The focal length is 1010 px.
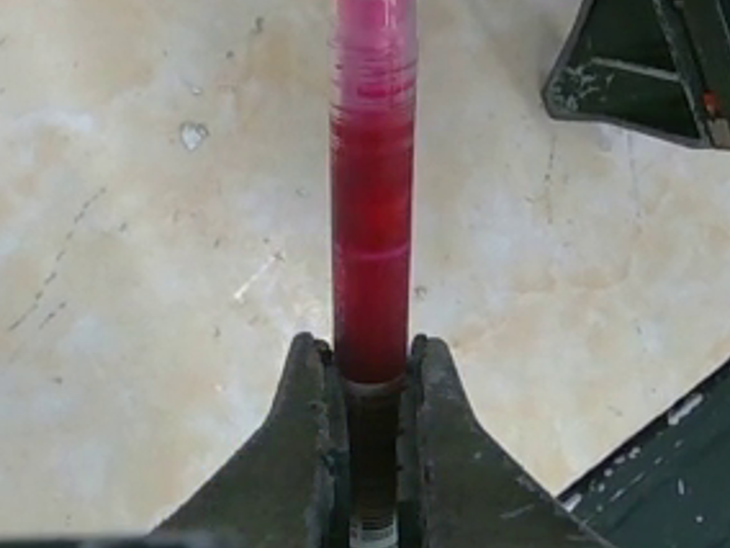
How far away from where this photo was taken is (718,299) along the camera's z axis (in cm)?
38.7

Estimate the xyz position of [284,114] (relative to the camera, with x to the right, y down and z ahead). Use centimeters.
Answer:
(-2.6, -5.1, 32.2)

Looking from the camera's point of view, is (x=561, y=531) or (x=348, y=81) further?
(x=348, y=81)

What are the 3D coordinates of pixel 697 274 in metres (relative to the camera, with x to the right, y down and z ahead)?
(0.128, 0.000, 0.385)

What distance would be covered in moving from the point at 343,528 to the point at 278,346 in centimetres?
23.3

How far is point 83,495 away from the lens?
11.21 inches

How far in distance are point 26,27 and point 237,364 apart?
11.7 cm

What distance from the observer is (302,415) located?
0.365ft

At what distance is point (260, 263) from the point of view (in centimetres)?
31.4

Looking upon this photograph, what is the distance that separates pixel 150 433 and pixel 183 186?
0.243 feet

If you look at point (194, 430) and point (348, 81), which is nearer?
point (348, 81)

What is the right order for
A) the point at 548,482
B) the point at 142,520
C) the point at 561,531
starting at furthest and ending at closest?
the point at 548,482 → the point at 142,520 → the point at 561,531

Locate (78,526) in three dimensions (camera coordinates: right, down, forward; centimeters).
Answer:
(-8.1, 7.1, 28.6)

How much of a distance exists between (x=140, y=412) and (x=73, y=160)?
7.6 cm

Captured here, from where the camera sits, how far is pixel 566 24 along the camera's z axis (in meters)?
0.373

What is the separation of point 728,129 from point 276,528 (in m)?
0.235

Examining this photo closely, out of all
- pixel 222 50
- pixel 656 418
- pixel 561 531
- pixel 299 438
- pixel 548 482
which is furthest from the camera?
pixel 656 418

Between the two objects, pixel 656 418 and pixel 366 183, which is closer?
pixel 366 183

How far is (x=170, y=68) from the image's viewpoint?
0.309 meters

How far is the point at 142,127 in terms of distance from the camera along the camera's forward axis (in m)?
0.303

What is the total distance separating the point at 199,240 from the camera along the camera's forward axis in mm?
306

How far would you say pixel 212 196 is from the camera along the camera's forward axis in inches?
12.19

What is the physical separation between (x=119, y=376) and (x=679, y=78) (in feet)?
0.599
